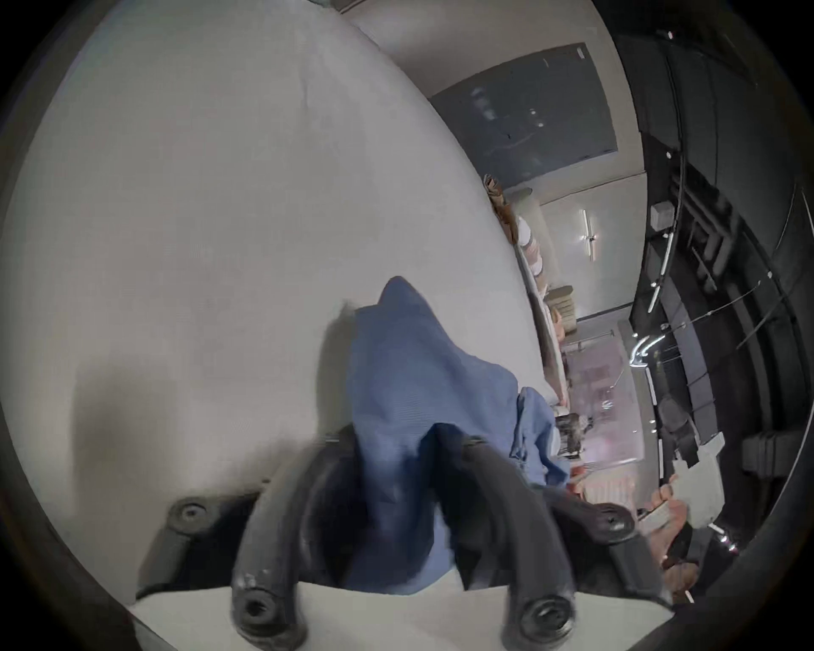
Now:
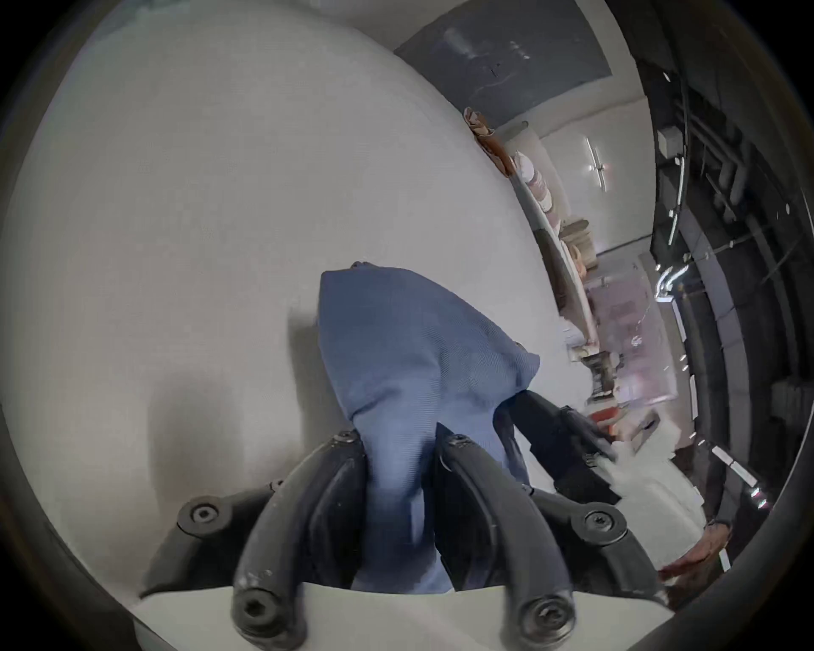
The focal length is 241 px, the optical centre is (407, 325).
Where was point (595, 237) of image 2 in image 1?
[577, 303]
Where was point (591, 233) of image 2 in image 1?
[574, 299]
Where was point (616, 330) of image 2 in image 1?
[587, 394]
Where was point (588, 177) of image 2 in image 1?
[579, 246]
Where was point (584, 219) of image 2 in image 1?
[569, 285]
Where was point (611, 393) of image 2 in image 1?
[577, 454]
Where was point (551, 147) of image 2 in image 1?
[549, 215]
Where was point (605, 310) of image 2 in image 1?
[578, 373]
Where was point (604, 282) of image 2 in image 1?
[581, 346]
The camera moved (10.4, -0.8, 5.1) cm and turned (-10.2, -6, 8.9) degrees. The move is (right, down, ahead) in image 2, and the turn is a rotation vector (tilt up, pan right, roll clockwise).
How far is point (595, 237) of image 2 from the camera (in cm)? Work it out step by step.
Match in image 1: (577, 303)
Lens distortion: too large to triangulate
Estimated depth: about 370.8 cm
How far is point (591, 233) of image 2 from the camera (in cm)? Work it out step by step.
Match in image 1: (574, 299)
Lens distortion: too large to triangulate
Estimated depth: about 361.0 cm
